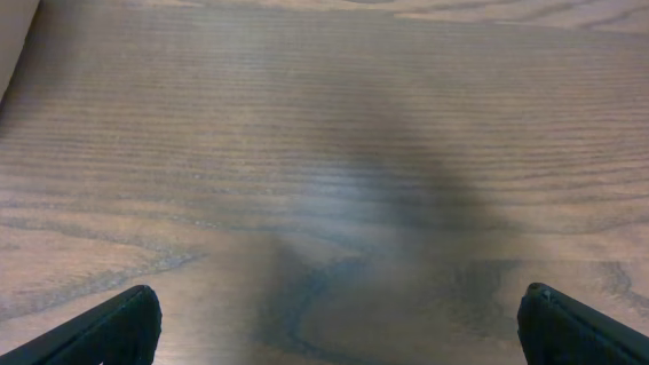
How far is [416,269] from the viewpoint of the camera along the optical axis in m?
0.184

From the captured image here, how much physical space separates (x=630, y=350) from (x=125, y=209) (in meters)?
0.203

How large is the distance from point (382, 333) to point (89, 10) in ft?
0.922

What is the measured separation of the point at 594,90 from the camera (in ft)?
0.802

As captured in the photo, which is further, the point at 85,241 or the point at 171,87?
the point at 171,87

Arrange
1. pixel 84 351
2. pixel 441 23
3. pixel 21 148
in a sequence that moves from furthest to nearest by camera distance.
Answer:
pixel 441 23, pixel 21 148, pixel 84 351

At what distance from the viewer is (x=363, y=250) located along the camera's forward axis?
0.188 metres

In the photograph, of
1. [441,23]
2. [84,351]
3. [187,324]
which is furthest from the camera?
[441,23]

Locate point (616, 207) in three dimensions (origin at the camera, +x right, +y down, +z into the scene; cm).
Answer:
(16.6, 1.4, 20.4)

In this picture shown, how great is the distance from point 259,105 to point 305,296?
11.6cm

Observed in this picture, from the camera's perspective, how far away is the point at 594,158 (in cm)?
21.9

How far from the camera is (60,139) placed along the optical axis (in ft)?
0.689

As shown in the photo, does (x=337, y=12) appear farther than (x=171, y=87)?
Yes

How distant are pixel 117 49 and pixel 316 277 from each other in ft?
0.643

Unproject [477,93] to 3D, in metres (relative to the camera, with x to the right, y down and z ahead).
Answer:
(0.100, -0.058, 0.238)

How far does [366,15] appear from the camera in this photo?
10.55 inches

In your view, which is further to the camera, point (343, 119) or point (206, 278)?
point (343, 119)

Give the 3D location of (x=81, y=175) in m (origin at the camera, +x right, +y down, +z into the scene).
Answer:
(-0.129, -0.004, 0.200)

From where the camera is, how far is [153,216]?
0.628ft

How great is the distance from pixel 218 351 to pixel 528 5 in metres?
0.320

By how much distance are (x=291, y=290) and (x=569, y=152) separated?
0.184 metres

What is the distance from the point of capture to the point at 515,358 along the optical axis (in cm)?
16.7

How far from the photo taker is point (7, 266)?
177mm
